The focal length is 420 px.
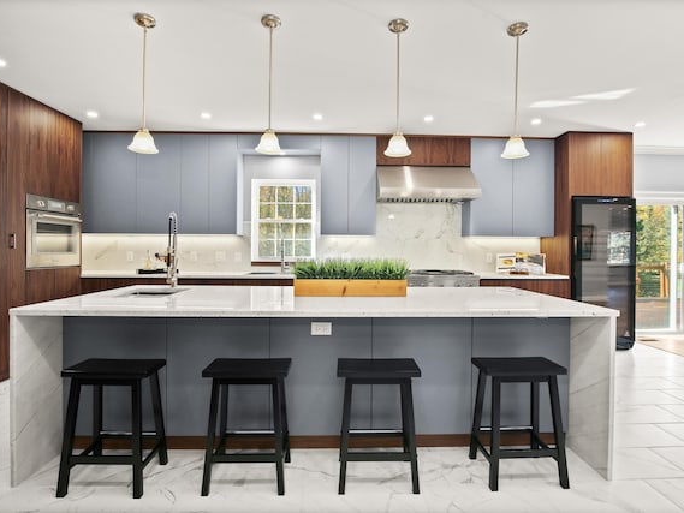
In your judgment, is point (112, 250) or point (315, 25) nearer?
point (315, 25)

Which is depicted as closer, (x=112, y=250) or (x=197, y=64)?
(x=197, y=64)

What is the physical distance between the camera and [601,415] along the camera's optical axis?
84.7 inches

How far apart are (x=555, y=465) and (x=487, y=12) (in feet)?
8.45

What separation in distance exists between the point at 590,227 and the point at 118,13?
15.8 feet

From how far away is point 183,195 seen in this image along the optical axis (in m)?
4.87

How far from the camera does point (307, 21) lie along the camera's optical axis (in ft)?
8.47

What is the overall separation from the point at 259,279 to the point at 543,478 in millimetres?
3207

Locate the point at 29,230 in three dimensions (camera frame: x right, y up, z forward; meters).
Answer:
(-2.89, 0.24, 3.96)

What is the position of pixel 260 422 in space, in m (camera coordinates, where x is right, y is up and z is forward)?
(-0.46, -0.93, 2.38)

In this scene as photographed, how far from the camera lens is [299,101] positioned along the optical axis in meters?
3.88

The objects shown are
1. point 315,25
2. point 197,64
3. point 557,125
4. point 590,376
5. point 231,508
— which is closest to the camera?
point 231,508

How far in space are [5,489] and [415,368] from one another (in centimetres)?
203

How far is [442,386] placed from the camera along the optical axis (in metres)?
2.42

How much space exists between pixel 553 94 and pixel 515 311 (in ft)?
8.44

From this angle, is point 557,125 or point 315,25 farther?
point 557,125

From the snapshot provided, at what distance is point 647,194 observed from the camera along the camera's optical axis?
5538 mm

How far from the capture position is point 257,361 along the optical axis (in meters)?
2.18

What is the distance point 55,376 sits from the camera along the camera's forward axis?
2.31m

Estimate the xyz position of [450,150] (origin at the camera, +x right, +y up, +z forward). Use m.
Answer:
(1.27, 1.24, 4.97)

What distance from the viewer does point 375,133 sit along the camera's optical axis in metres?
4.87

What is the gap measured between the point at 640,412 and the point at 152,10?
4.19 m

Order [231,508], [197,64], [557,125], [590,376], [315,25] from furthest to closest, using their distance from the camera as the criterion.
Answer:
[557,125] > [197,64] > [315,25] > [590,376] > [231,508]
